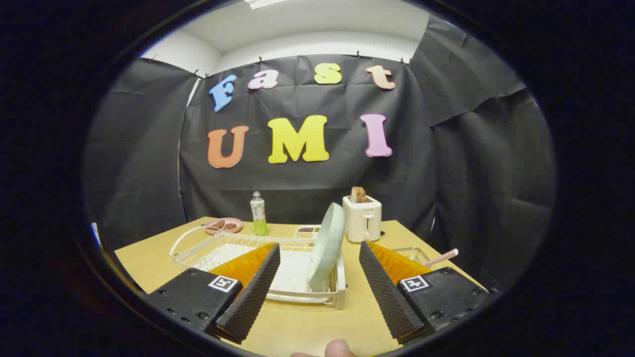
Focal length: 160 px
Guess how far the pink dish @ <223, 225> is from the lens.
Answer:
63.1 centimeters from the camera.
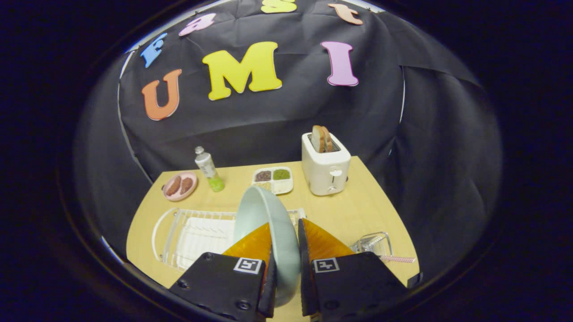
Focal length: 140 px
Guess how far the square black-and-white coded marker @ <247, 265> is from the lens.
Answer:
5.8 centimeters from the camera.
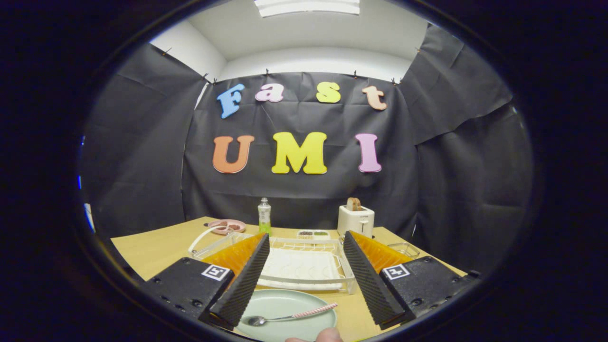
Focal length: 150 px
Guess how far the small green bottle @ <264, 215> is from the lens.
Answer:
63.3 centimeters from the camera.
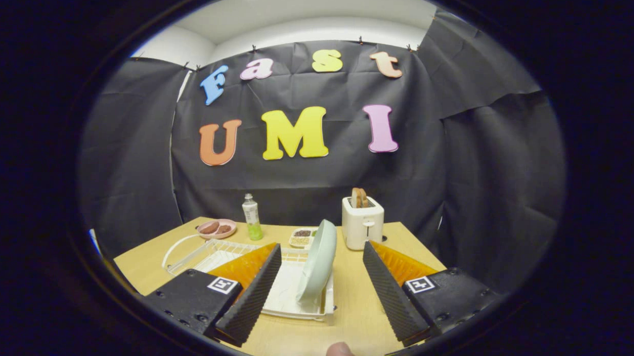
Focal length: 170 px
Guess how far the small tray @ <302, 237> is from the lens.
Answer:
58.8 centimeters from the camera.
